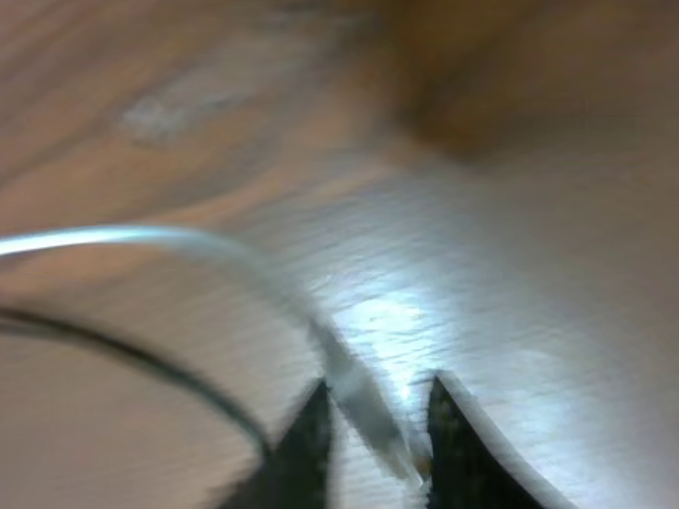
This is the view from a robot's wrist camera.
* **depth reading for the point at column 104, row 17:** 14 cm
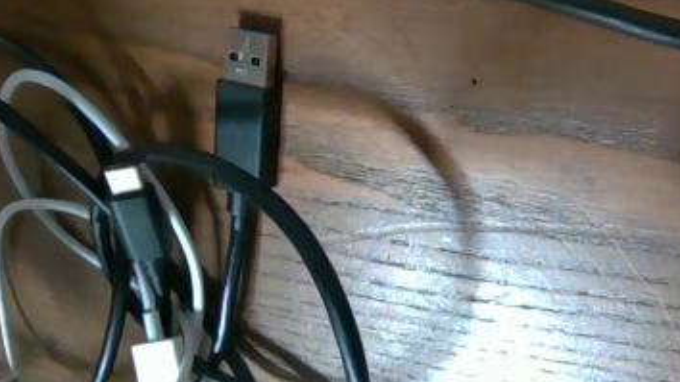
* **depth reading for the point at column 415, row 127:** 14 cm
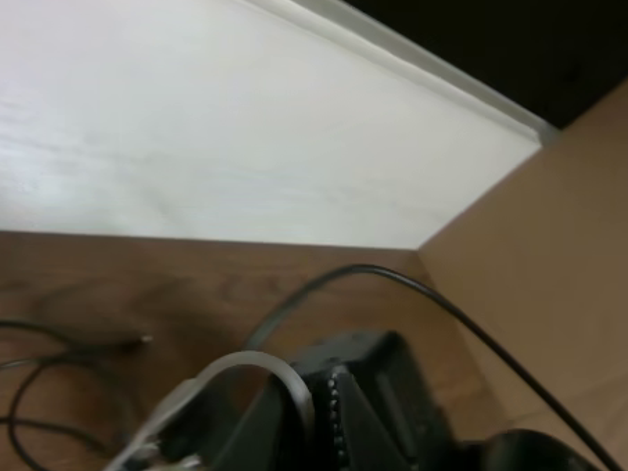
* **depth reading for the point at column 7, row 39:** 34 cm
